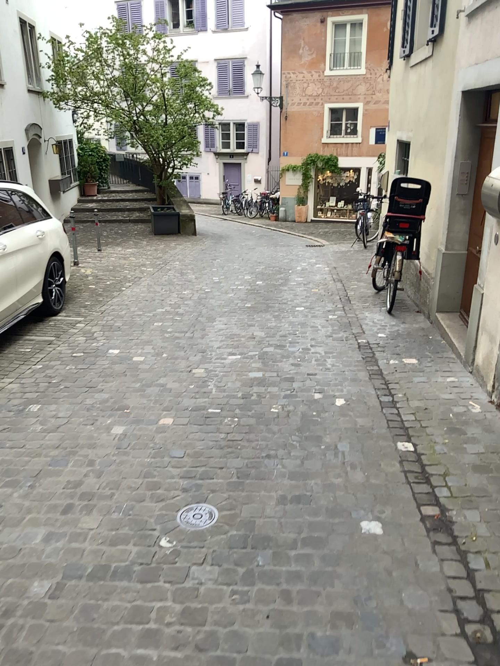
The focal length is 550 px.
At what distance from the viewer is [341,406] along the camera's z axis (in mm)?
3604

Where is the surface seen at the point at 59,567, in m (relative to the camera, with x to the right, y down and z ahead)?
(-0.75, 0.96, 2.19)

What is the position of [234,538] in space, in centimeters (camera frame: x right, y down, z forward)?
(-6, 90, 234)

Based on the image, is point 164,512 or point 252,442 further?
point 252,442

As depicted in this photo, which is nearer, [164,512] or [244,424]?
[164,512]

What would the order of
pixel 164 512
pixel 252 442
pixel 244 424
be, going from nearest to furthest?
pixel 164 512, pixel 252 442, pixel 244 424

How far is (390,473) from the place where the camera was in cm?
280

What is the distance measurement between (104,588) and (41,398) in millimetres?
2067

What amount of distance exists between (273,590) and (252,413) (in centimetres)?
155

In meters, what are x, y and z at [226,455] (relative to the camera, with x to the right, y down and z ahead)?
(-0.12, 0.71, 3.03)

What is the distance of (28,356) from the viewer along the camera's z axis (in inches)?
185

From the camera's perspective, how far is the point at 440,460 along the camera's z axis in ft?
9.58

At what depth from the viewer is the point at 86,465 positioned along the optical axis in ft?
9.66

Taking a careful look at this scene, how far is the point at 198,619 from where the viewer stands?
1914mm

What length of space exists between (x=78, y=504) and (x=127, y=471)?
35 cm

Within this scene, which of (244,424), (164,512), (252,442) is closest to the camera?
(164,512)

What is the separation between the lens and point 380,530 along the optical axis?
2355 millimetres

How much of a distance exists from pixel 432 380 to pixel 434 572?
2040mm

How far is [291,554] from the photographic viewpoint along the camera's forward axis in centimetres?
223

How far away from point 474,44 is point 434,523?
3713 mm

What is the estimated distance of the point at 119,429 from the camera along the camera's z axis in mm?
3359

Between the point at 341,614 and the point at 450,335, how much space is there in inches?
132

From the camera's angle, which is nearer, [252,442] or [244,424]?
[252,442]
